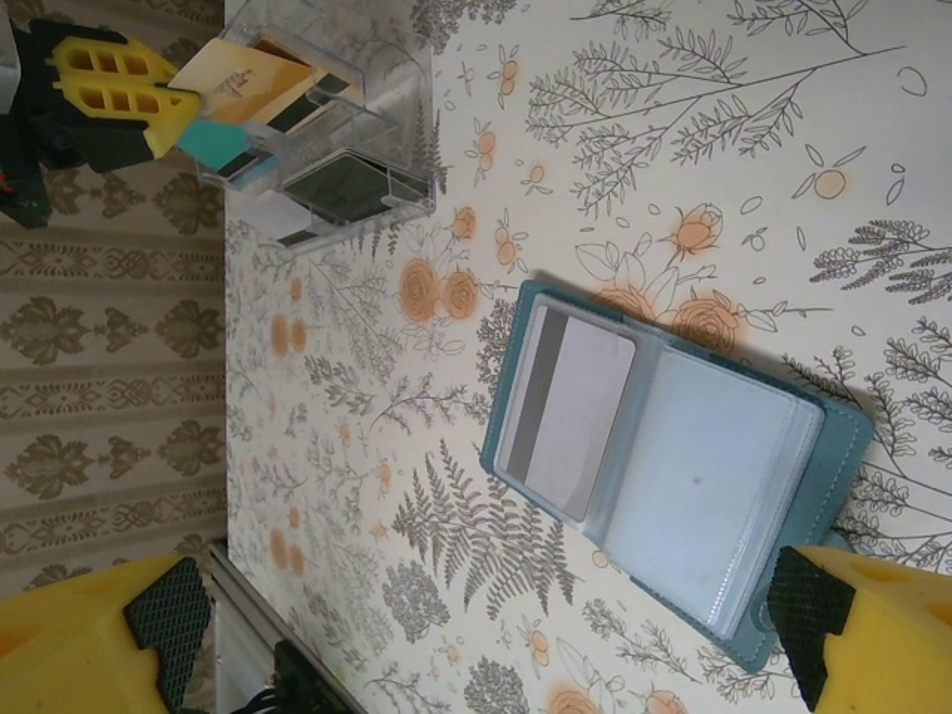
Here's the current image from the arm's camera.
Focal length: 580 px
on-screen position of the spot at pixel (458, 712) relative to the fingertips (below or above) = Below
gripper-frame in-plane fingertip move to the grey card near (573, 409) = Right by 0.042 meters; down by 0.060 meters
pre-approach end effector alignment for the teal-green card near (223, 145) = Left by 0.164 meters; up by 0.038 meters
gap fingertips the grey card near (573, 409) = 0.172 meters
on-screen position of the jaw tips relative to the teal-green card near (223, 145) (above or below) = Below
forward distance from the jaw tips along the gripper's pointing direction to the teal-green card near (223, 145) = 0.326 meters
